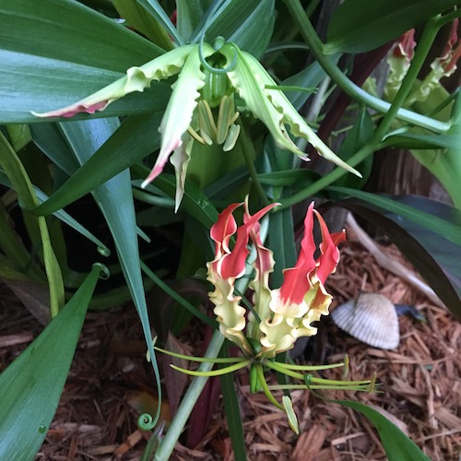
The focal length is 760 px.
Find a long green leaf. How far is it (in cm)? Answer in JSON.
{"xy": [115, 215], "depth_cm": 40.0}
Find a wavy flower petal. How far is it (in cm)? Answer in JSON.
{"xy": [128, 82], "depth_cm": 29.9}
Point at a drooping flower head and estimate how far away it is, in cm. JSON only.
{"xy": [204, 99], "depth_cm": 33.0}
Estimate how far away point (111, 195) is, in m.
0.403
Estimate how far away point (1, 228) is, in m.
0.581
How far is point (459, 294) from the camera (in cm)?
43.9
